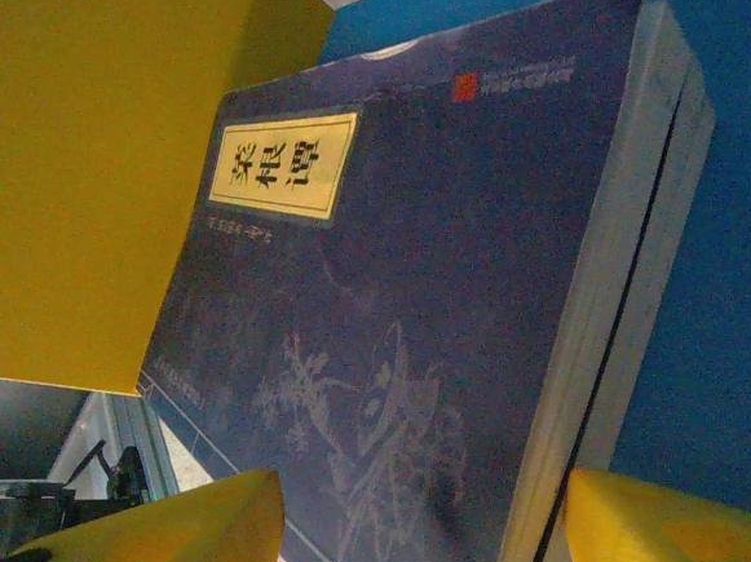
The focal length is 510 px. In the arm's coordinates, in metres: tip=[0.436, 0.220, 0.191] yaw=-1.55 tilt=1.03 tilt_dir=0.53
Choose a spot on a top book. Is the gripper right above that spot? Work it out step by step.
Top book: pixel (389, 317)
Where the gripper would land: (428, 495)
Gap right in the image: about -0.007 m
Gap up in the image: about 0.036 m
Image right, in the arm's axes = (cos(yaw), sin(yaw)) = (cos(-1.55), sin(-1.55)) = (0.021, -1.000)
Image up, in the arm's axes = (-sin(yaw), cos(yaw)) = (1.000, 0.021)
Move = gap right * image right + gap up * image up = -0.007 * (0.021, -1.000) + 0.036 * (1.000, 0.021) = (0.036, 0.008) m
New position = tip + move = (0.436, 0.220) + (0.036, 0.008) = (0.472, 0.228) m
Distance to move = sqrt(0.036^2 + 0.008^2) = 0.037 m
Lined up (within 0.02 m)? 0.037 >= 0.02, so no
